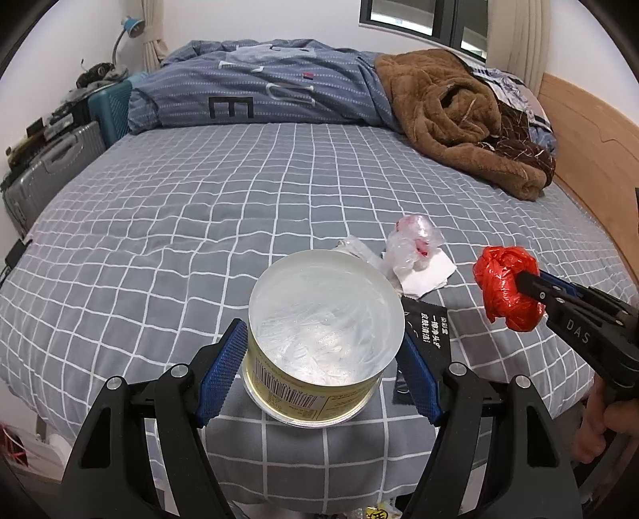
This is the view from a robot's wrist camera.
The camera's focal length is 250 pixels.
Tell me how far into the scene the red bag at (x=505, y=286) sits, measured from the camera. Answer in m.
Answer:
Close to 0.162 m.
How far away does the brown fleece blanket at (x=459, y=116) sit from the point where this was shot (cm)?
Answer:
56.6 cm or so.
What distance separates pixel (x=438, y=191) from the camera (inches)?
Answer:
17.9 in, roughly.
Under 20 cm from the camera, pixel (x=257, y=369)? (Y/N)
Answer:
Y
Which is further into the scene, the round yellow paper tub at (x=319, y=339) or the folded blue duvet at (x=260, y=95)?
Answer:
The folded blue duvet is further away.
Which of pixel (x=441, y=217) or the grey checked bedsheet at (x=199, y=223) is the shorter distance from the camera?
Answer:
Closer: the grey checked bedsheet at (x=199, y=223)
